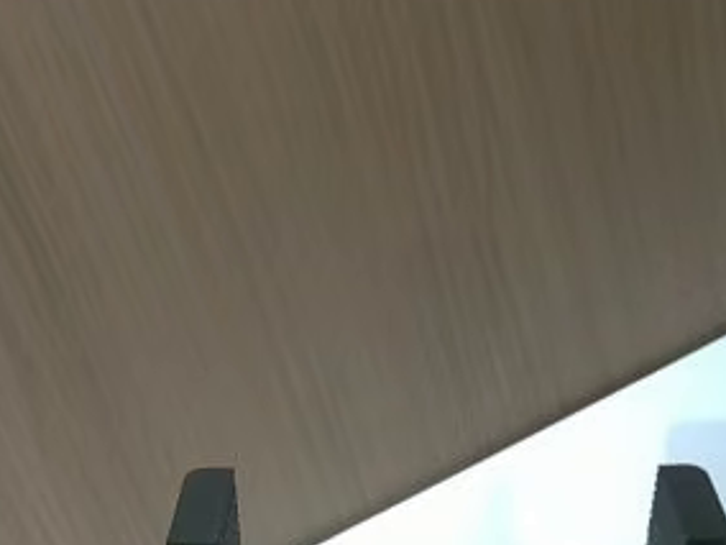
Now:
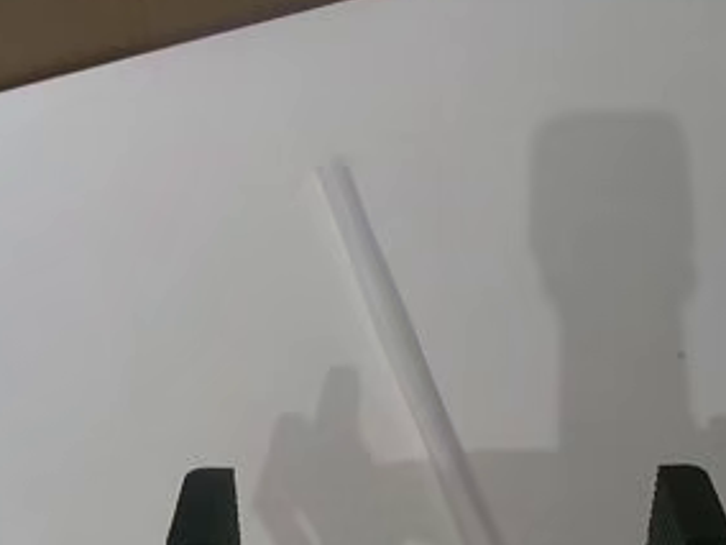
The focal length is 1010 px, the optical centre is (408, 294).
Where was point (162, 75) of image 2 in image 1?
[385, 537]
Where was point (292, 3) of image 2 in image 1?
[481, 449]
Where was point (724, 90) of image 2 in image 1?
out of view
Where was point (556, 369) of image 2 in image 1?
out of view
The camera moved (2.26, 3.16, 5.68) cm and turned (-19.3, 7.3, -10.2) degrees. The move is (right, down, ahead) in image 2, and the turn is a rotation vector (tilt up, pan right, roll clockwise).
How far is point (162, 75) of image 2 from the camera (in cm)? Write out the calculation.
Same point in image 1: (385, 537)
Lens distortion: small
With the camera's turn undone = (385, 537) rotated by (19.3, -7.3, 10.2) degrees = (244, 175)
Disparity in y = 175 − 75 = 100 px
Pixels from centre = 175 − 294 = -119 px
Depth = (focal length × move down − pixels from centre × move ahead) / disparity = (1010 × 3.16 − (-119) × 5.68) / 100 = (3191.6 − (-675.92)) / 100 = 3867.52 / 100 = 38.7 cm
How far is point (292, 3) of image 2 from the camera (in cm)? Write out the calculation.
Same point in image 1: (481, 449)
Lens distortion: small
With the camera's turn undone = (481, 449) rotated by (19.3, -7.3, 10.2) degrees = (354, 106)
Disparity in y = 106 − 3 = 103 px
Pixels from centre = 106 − 294 = -188 px
Depth = (focal length × move down − pixels from centre × move ahead) / disparity = (1010 × 3.16 − (-188) × 5.68) / 103 = (3191.6 − (-1067.84)) / 103 = 4259.44 / 103 = 41.4 cm
